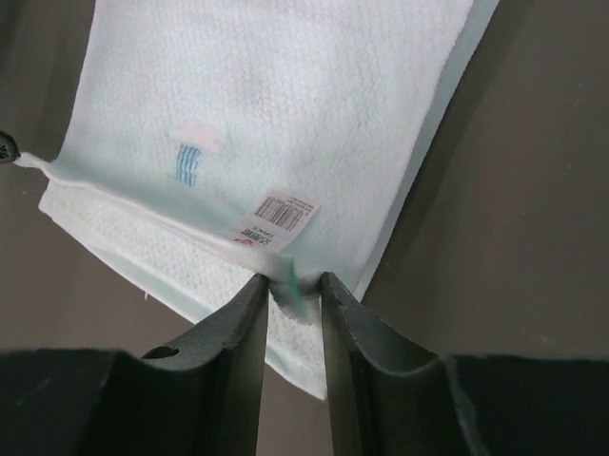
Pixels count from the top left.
Input: Which one is more distant from the lens: pixel (211, 334) or pixel (576, 370)?
Output: pixel (211, 334)
Input: Is pixel (588, 79) nearer to the point the photo was taken from than pixel (35, 387)?
Output: no
Input: So which is further, pixel (311, 62) or pixel (579, 328)?
Output: pixel (311, 62)
Input: What's the camera's distance to pixel (267, 244)?
Output: 7.0 inches
